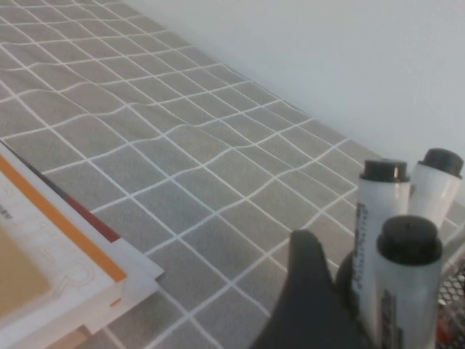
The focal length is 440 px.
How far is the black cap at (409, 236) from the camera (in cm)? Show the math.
Physical size ≈ 1.3 cm
Edge pixels: (409, 215), (409, 265)
Apparent size = 265 − 215 = 50 px
Depth = focal length × physical size / apparent size = 440 × 1.3 / 50 = 11.4 cm
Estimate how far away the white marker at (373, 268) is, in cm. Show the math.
Physical size ≈ 5.3 cm
Edge pixels: (366, 328), (387, 160)
Apparent size = √((387 − 366)² + (328 − 160)²) = 169 px
Depth = focal length × physical size / apparent size = 440 × 5.3 / 169 = 13.8 cm
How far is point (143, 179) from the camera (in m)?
0.33
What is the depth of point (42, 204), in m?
0.25
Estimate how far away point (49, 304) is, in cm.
20.0
